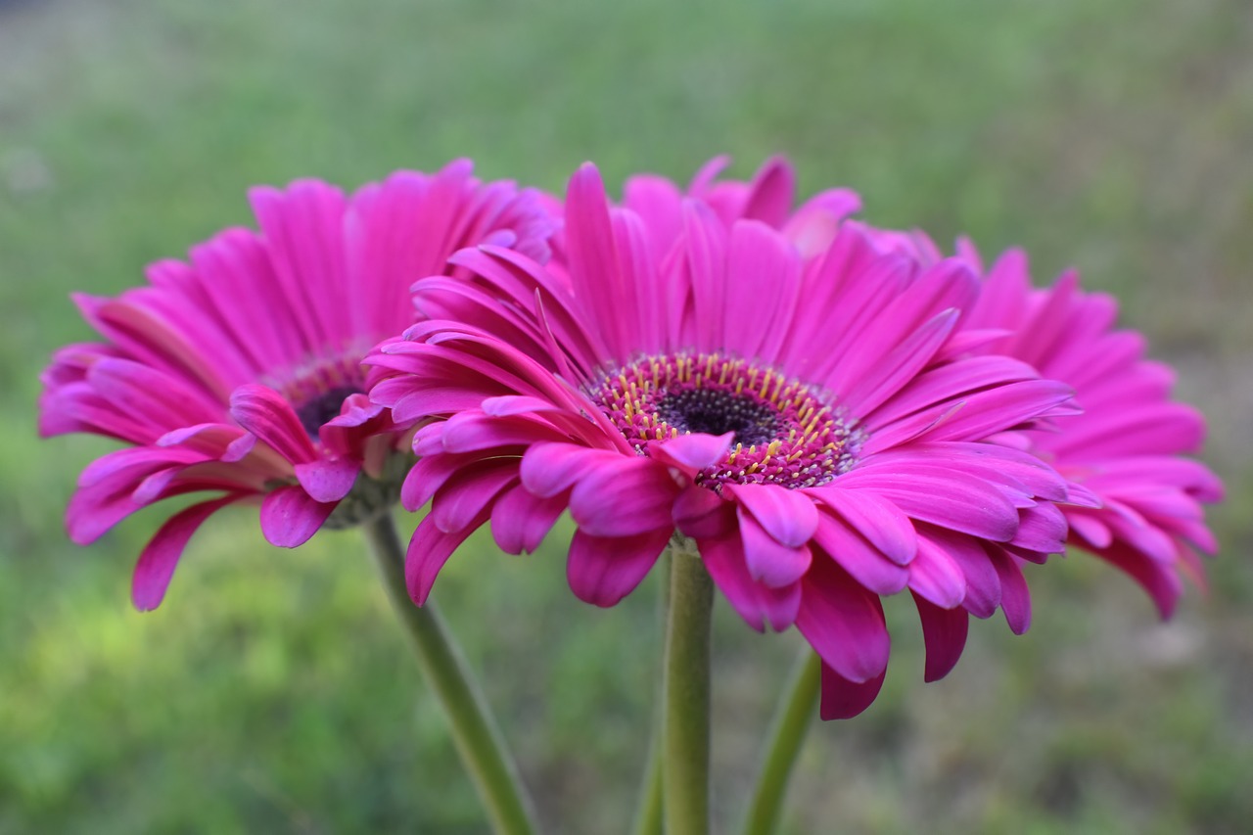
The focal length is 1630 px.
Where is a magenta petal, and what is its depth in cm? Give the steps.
Location: (844, 622)
Endpoints: (813, 561), (873, 677)
Size in the image = √((873 - 813)² + (677 - 561)²) = 131 px
Physical size ≈ 1.7 cm
Depth = focal length × physical size / size in the image = 1630 × 1.7 / 131 = 21.2 cm
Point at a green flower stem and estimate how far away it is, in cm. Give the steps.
Location: (687, 699)
Endpoints: (684, 834), (689, 553)
Size in the image = √((689 - 684)² + (834 - 553)²) = 281 px
Physical size ≈ 3.9 cm
Depth = focal length × physical size / size in the image = 1630 × 3.9 / 281 = 22.6 cm
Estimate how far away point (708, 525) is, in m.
0.208
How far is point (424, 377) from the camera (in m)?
0.216
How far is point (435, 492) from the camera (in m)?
0.210
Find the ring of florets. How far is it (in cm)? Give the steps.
Location: (736, 406)
Endpoints: (598, 381), (856, 451)
Size in the image = √((856 - 598)² + (451 - 381)²) = 267 px
Physical size ≈ 4.6 cm
Depth = focal length × physical size / size in the image = 1630 × 4.6 / 267 = 28.1 cm
